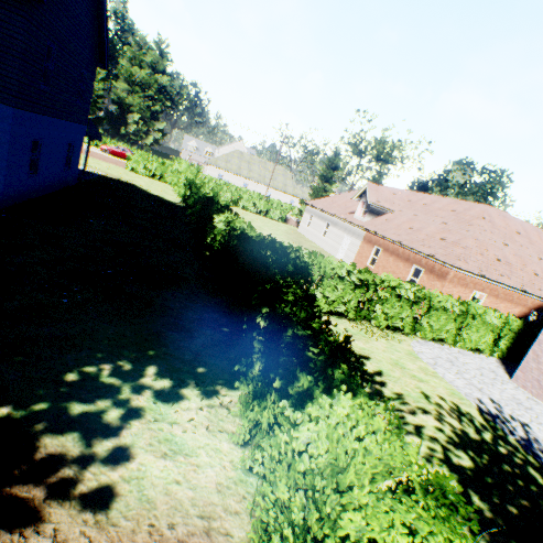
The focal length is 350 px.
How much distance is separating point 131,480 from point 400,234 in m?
24.3

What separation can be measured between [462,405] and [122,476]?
32.9 feet

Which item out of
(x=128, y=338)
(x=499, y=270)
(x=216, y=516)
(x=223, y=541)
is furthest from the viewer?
(x=499, y=270)

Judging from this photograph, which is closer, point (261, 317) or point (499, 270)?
point (261, 317)

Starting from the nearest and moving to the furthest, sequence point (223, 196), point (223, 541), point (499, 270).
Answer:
point (223, 541) → point (499, 270) → point (223, 196)

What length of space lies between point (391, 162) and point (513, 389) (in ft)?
197

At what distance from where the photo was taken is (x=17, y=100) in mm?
12235

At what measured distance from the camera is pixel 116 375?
252 inches

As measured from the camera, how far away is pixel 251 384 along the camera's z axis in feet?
20.0

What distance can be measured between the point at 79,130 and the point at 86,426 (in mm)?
19945

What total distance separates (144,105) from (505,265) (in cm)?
8238

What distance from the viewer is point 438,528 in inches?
107

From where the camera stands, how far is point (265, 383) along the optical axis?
5570 millimetres

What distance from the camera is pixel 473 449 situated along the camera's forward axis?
8.32 metres

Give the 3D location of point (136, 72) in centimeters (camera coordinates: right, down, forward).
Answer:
(-2893, -4217, 7783)

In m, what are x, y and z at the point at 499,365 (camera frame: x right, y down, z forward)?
(10.97, 4.55, 16.77)

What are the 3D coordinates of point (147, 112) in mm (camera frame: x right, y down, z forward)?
(-28287, -35648, 82237)

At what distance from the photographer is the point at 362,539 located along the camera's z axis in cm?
225

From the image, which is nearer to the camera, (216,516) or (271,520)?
(271,520)

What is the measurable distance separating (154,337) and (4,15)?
37.4 ft

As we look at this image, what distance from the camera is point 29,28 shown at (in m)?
11.9

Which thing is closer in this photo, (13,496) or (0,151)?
(13,496)

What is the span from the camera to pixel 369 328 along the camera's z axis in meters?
14.8
